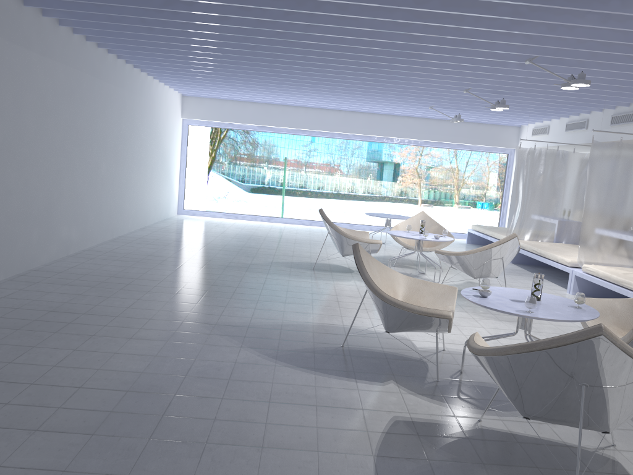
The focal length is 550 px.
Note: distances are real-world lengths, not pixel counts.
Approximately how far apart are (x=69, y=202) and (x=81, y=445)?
4.49 metres

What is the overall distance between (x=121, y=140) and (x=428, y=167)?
25.3ft

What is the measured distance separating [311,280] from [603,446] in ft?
12.2

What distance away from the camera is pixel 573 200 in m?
8.82

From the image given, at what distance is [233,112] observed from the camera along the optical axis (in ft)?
36.9

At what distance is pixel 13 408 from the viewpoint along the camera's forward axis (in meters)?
2.60

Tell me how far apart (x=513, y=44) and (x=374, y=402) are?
144 inches

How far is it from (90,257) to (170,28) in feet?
8.97

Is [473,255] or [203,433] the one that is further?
[473,255]

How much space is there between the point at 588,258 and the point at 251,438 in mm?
5477

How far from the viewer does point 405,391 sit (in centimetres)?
323

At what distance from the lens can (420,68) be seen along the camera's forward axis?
21.0 ft

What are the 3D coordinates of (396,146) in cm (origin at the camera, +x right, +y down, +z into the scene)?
(192, -219, 1316)

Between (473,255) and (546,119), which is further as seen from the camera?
(546,119)

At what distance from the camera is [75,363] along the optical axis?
320 centimetres

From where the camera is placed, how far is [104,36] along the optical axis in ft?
19.6

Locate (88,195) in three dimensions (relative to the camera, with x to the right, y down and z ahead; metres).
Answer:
(-2.81, -0.51, 6.75)

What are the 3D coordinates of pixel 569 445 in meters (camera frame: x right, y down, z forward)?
(1.26, 1.03, 2.74)

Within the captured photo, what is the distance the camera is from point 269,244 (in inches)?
336

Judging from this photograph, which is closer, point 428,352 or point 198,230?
point 428,352

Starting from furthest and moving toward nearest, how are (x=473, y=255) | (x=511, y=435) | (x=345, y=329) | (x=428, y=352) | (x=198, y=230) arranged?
(x=198, y=230) → (x=473, y=255) → (x=345, y=329) → (x=428, y=352) → (x=511, y=435)

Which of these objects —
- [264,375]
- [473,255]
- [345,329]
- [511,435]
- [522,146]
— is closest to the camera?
[511,435]

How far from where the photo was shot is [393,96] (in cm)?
884
